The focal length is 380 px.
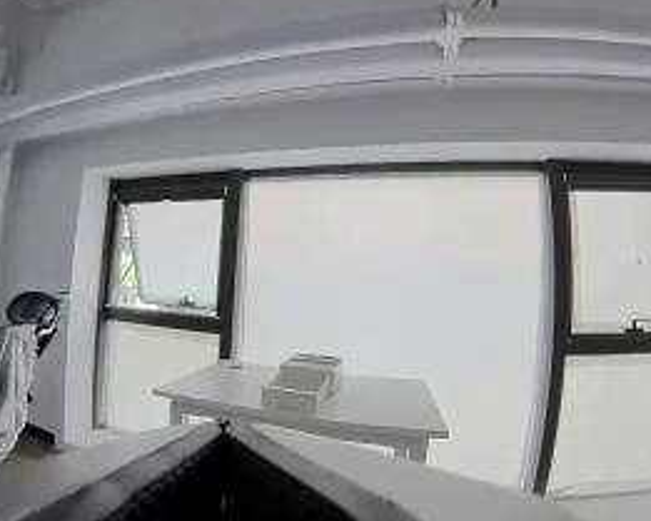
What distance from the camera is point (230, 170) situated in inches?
80.31

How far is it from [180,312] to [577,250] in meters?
2.112

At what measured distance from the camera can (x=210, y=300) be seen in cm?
220.3

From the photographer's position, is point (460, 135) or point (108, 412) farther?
point (108, 412)

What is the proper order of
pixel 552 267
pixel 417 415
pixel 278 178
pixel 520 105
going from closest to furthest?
1. pixel 417 415
2. pixel 520 105
3. pixel 552 267
4. pixel 278 178

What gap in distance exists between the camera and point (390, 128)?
5.495 feet

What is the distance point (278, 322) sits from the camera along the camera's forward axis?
79.79 inches

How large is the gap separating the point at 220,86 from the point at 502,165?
1410 millimetres

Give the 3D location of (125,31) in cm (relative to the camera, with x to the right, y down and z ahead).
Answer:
(-113.1, -139.8, 181.0)

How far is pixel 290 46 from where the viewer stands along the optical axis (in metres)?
1.240

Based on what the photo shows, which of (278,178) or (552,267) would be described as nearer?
(552,267)

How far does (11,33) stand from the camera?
1.846 meters

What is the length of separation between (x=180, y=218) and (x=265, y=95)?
0.945m

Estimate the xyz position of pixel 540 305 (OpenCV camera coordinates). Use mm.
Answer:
(1073, 224, 1853)

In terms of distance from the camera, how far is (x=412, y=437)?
979 millimetres

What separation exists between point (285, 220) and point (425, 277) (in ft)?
2.595

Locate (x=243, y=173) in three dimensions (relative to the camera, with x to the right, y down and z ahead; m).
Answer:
(-0.449, -0.493, 2.044)

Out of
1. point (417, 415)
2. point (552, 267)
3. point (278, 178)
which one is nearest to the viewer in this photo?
point (417, 415)

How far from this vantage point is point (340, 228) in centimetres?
202.6

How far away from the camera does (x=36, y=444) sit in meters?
1.740

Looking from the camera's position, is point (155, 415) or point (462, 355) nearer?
point (462, 355)

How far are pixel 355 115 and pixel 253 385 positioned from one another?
124.7 cm

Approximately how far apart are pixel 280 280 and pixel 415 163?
0.932 metres
